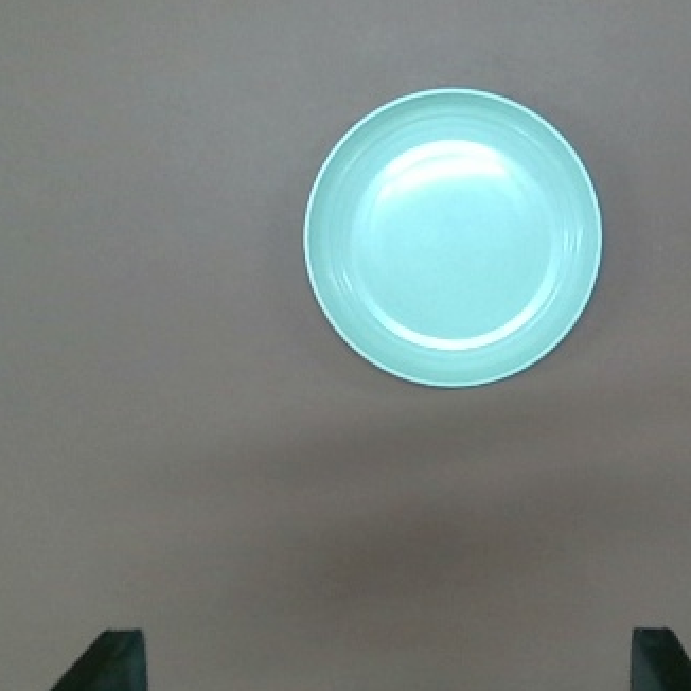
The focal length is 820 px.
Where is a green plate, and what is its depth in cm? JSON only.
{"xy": [452, 219], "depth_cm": 56.1}
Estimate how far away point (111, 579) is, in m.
0.597
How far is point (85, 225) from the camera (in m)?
0.564
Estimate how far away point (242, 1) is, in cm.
54.7
